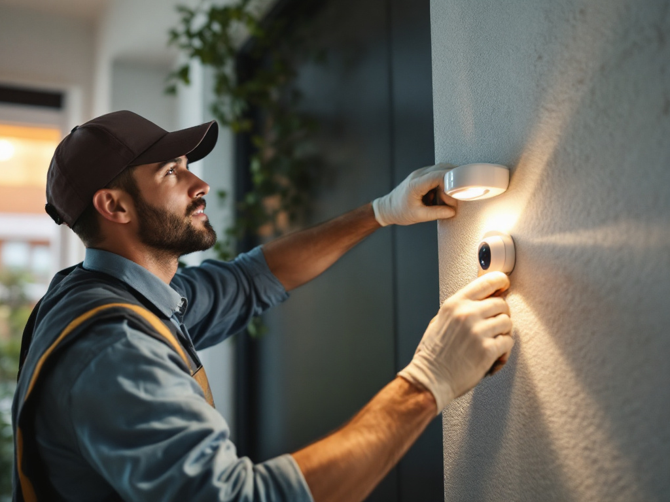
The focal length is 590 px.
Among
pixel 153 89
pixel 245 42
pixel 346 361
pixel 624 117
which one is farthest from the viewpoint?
pixel 153 89

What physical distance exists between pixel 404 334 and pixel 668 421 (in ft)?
2.51

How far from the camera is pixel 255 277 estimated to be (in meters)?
1.32

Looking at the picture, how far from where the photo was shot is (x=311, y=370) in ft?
5.93

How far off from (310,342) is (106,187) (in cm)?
93

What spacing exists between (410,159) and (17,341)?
2.76m

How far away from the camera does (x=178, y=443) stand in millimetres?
674

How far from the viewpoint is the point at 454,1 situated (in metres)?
0.96

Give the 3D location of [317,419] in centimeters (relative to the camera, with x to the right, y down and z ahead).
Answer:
(-5, 50, 175)

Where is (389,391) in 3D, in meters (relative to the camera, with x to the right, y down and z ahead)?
(0.07, 0.19, 0.81)

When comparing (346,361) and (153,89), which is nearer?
(346,361)

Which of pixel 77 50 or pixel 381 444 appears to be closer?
pixel 381 444

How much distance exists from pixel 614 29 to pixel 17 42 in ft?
11.3

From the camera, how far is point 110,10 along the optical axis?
309 cm

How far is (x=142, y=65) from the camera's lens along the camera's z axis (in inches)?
122

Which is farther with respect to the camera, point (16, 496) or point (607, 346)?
point (16, 496)

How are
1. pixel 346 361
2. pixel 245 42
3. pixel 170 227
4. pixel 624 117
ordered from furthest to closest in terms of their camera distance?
pixel 245 42, pixel 346 361, pixel 170 227, pixel 624 117

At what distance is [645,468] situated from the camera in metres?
0.62

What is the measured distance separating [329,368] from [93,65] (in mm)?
2651

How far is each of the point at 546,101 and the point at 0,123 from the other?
3.46 meters

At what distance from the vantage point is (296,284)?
4.39 feet

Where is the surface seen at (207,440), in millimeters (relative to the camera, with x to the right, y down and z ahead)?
(-151, 225, 689)

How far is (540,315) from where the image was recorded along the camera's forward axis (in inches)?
30.4
